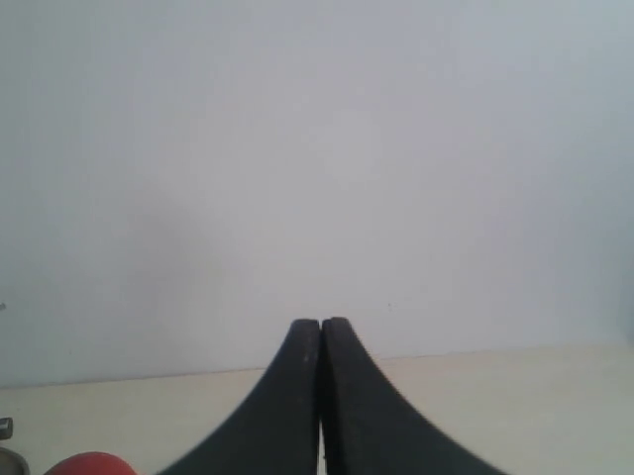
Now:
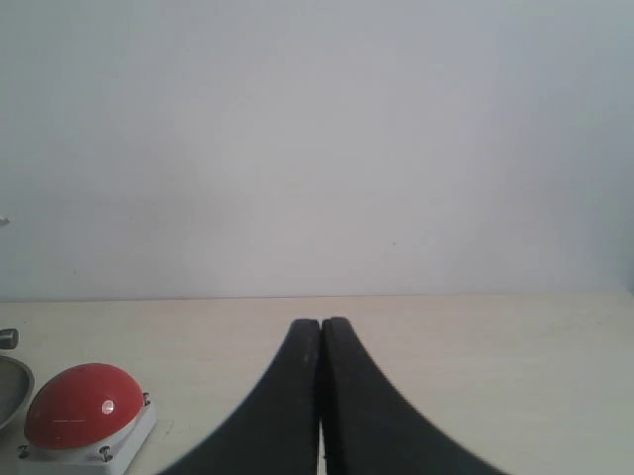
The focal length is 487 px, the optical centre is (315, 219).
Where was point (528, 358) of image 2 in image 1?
[536, 418]
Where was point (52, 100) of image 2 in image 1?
[49, 185]
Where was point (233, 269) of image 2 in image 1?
[231, 341]
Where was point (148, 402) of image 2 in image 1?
out of view
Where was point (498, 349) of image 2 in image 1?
[506, 410]
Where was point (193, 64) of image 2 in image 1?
[186, 144]
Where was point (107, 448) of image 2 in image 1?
out of view
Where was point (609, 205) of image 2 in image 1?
[600, 254]
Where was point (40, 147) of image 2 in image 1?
[37, 231]
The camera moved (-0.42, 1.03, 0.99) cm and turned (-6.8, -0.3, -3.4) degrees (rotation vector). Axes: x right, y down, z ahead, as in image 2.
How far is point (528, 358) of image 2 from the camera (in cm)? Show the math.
Match in image 1: (536, 418)
Lens distortion: small
With the camera's turn undone = (536, 418) rotated by (6.8, 0.3, 3.4) degrees = (520, 366)
Shift in x = 520 - 528 = -8 px, too small to triangulate
Depth ≈ 55.8 cm
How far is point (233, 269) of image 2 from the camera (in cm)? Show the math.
Match in image 1: (231, 341)
Lens distortion: small
With the camera's turn undone = (231, 341) rotated by (6.8, 0.3, 3.4) degrees = (230, 276)
Shift in y = 276 - 269 = 7 px, too small to triangulate
Depth ≈ 70.4 cm
